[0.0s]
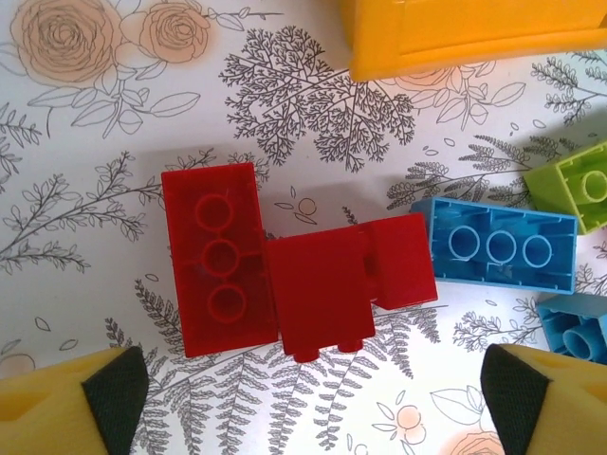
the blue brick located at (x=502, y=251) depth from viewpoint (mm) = 147
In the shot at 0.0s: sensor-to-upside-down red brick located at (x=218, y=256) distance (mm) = 130
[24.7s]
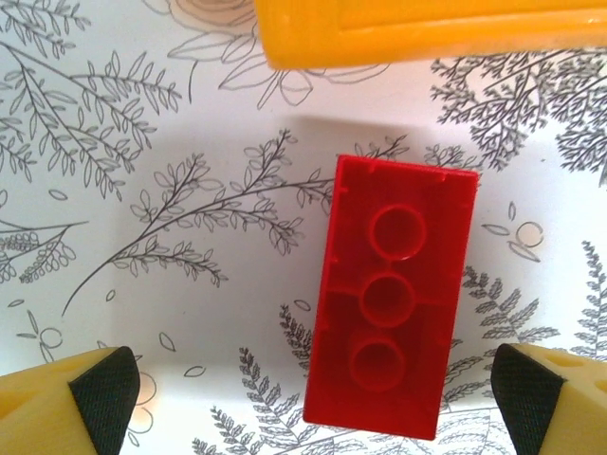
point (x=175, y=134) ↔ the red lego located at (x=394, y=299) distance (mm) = 76
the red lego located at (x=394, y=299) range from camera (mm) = 87
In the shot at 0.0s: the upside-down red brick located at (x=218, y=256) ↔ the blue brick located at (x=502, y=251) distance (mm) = 111
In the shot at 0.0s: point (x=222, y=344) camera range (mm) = 126
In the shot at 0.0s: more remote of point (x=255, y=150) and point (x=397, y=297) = point (x=255, y=150)
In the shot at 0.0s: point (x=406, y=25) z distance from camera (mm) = 123
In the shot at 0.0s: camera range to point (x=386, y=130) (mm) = 163
